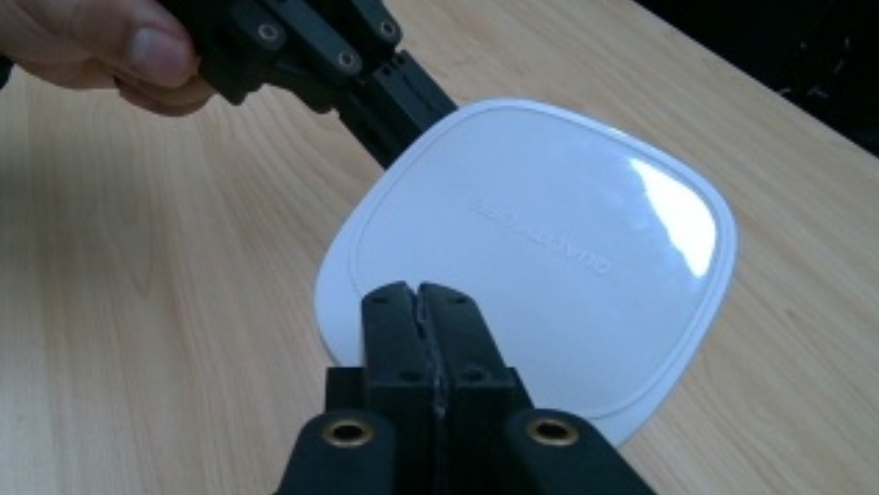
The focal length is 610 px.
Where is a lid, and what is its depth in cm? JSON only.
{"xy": [529, 209], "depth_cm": 12.7}
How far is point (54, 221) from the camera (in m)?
0.297
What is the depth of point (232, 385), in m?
0.243
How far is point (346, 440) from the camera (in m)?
0.070
